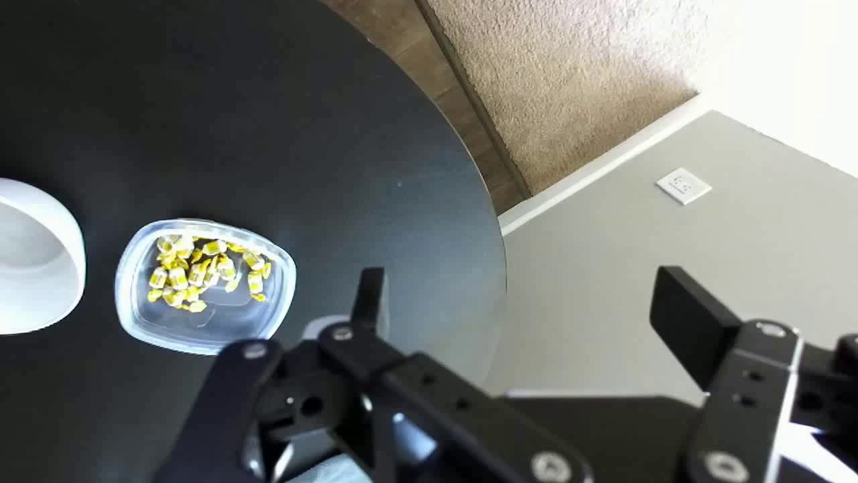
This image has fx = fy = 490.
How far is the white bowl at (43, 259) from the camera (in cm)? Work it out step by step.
Physical span ~ 14.0 cm
Edges: (42, 191), (42, 327)
Span in pixels = 327 - 191 = 136 px
Depth = focal length * physical span / span in pixels = 490 * 14.0 / 136 = 50.4 cm
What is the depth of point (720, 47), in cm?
145.6
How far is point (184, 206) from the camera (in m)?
0.54
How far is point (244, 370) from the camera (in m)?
0.10
